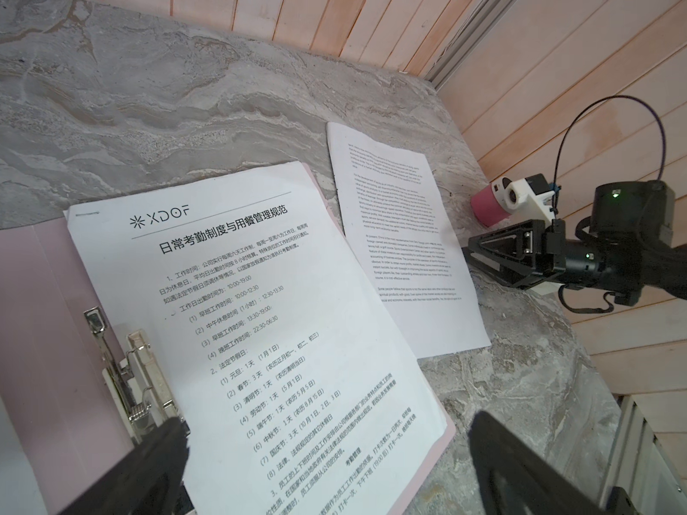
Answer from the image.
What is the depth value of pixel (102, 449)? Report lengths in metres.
It's roughly 0.158 metres from the lens.

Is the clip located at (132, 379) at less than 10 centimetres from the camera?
no

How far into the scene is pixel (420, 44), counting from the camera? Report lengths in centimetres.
Its depth is about 60.8 centimetres.

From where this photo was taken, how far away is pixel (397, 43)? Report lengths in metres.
Looks like 0.579 metres.

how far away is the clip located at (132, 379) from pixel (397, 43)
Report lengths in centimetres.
roughly 65.8 centimetres

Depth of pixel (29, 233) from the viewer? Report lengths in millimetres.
It's 180 millimetres away.

